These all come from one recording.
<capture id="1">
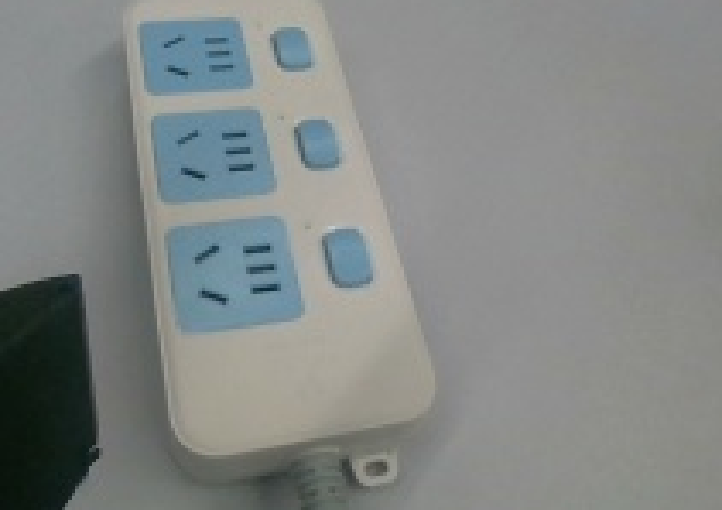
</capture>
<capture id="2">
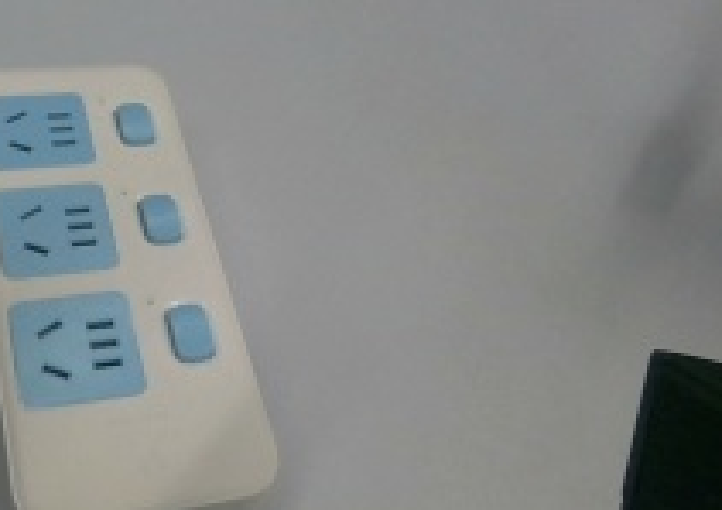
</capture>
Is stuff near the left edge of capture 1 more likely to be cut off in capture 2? yes
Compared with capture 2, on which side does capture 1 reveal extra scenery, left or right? left
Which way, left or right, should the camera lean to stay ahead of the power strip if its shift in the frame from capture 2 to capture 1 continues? right
